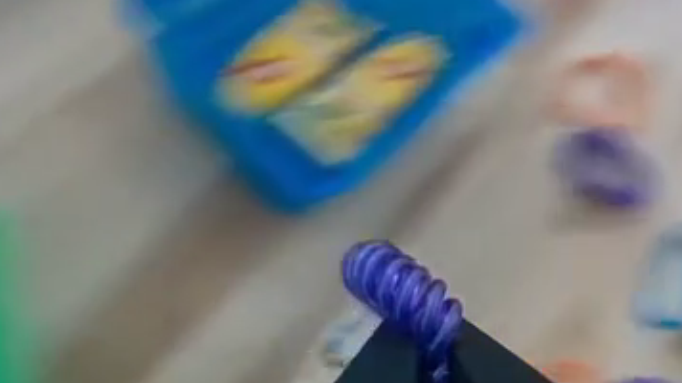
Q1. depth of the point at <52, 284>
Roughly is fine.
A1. Approximately 247 mm.

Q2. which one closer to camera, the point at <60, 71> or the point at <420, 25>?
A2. The point at <60, 71>.

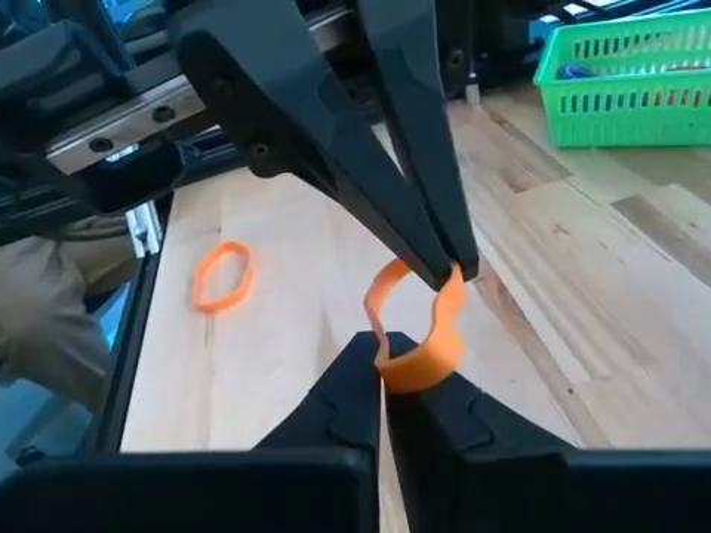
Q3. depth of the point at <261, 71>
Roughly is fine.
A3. Approximately 107 mm.

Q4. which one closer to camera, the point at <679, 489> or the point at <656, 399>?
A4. The point at <679, 489>.

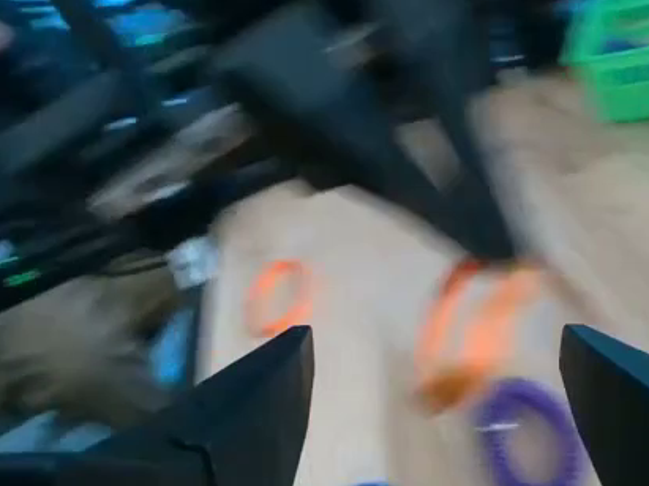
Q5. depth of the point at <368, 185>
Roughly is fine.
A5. Approximately 120 mm.

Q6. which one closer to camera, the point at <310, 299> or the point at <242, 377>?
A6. The point at <242, 377>.

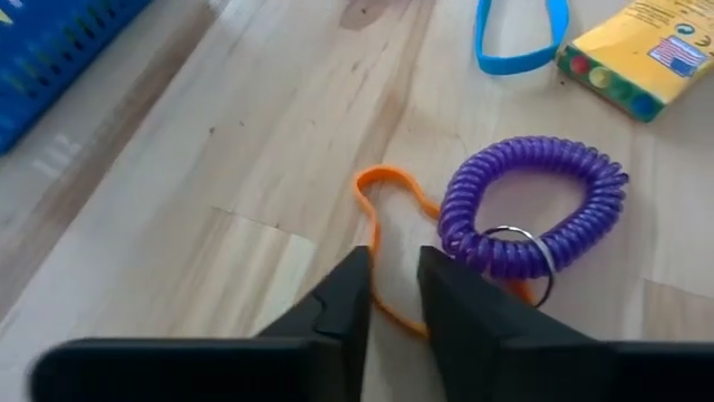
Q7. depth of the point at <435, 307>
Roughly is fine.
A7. Approximately 87 mm.

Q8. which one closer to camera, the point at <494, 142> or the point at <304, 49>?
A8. The point at <494, 142>.

